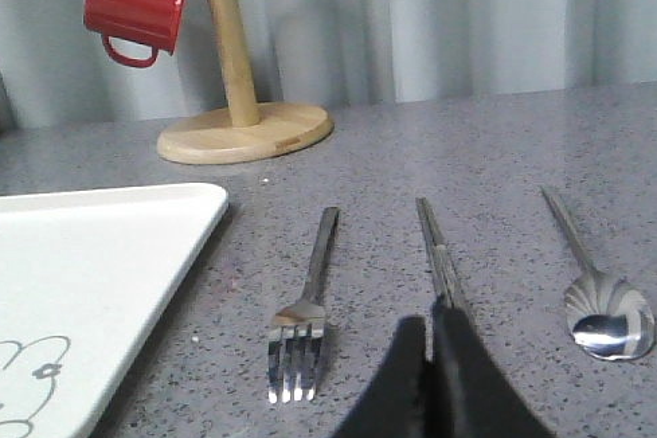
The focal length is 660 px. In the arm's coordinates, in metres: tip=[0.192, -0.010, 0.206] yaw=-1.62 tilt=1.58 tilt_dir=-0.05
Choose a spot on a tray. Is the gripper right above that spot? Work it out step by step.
Tray: at (75, 264)
Where the gripper would land: below the picture
Offset right in the picture ~ -0.214 m
Offset up in the picture ~ 0.242 m
Picture right, in the arm's axes = (cos(yaw), sin(yaw)) = (cos(-1.62), sin(-1.62)) = (-0.049, -0.999)
Picture up, in the arm's axes = (-sin(yaw), cos(yaw)) = (0.999, -0.049)
Move = offset right * picture right + offset up * picture up = -0.214 * (-0.049, -0.999) + 0.242 * (0.999, -0.049) = (0.252, 0.202) m
Target = tip + move = (0.192, -0.010) + (0.252, 0.202) = (0.444, 0.192) m
Length of the move = sqrt(0.252**2 + 0.202**2) = 0.323 m
Lined up (within 0.02 m)? 0.323 >= 0.02, so no
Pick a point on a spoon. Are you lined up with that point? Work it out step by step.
Spoon: at (603, 311)
Where the gripper would land: below the picture
Offset right in the picture ~ 0.068 m
Offset up in the picture ~ 0.165 m
Picture right, in the arm's axes = (cos(yaw), sin(yaw)) = (cos(-1.62), sin(-1.62)) = (-0.049, -0.999)
Picture up, in the arm's axes = (-sin(yaw), cos(yaw)) = (0.999, -0.049)
Move = offset right * picture right + offset up * picture up = 0.068 * (-0.049, -0.999) + 0.165 * (0.999, -0.049) = (0.162, -0.076) m
Target = tip + move = (0.192, -0.010) + (0.162, -0.076) = (0.354, -0.086) m
Length of the move = sqrt(0.162**2 + (-0.076)**2) = 0.179 m
Lined up (within 0.02 m)? 0.179 >= 0.02, so no
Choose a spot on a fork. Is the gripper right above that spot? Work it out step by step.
Fork: at (301, 325)
Where the gripper would land: below the picture
Offset right in the picture ~ -0.067 m
Offset up in the picture ~ 0.153 m
Picture right, in the arm's axes = (cos(yaw), sin(yaw)) = (cos(-1.62), sin(-1.62)) = (-0.049, -0.999)
Picture up, in the arm's axes = (-sin(yaw), cos(yaw)) = (0.999, -0.049)
Move = offset right * picture right + offset up * picture up = -0.067 * (-0.049, -0.999) + 0.153 * (0.999, -0.049) = (0.156, 0.059) m
Target = tip + move = (0.192, -0.010) + (0.156, 0.059) = (0.348, 0.049) m
Length of the move = sqrt(0.156**2 + 0.059**2) = 0.167 m
Lined up (within 0.02 m)? 0.167 >= 0.02, so no
